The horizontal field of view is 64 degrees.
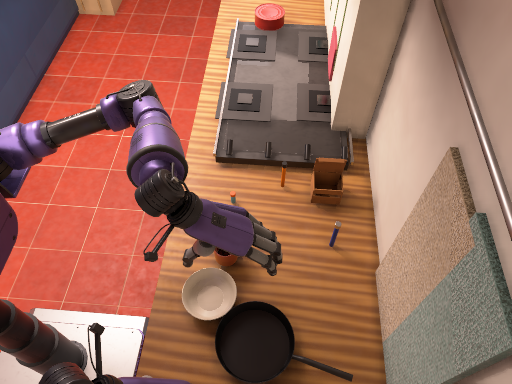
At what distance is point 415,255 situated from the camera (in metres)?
1.121

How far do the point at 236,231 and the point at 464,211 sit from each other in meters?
0.511

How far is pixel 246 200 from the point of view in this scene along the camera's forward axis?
170.2cm

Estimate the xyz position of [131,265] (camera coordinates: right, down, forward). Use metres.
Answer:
(-0.770, 0.455, 2.525)

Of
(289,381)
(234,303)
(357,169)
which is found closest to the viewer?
(289,381)

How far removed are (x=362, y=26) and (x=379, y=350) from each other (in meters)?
1.117

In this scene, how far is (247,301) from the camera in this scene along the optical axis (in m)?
1.452

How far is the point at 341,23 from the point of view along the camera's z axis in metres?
1.766

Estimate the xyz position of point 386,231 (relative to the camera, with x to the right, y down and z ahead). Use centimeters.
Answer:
(47.3, 14.3, 148.0)

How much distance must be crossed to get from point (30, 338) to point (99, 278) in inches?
38.28

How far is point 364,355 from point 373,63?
1060 mm

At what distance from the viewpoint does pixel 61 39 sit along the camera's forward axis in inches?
149.27

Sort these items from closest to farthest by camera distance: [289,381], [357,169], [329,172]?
[289,381]
[329,172]
[357,169]

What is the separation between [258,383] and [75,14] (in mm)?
3996

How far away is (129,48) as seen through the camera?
3781mm

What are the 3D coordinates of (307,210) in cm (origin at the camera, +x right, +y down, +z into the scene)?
(21.1, 7.6, 167.5)

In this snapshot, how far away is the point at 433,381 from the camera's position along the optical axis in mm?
953

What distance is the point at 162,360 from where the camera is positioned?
1335 millimetres

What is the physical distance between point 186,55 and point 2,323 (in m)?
2.915

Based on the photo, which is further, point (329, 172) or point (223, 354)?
point (329, 172)

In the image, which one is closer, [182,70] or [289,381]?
[289,381]

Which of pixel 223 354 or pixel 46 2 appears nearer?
pixel 223 354

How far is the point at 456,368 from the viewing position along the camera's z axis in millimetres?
846
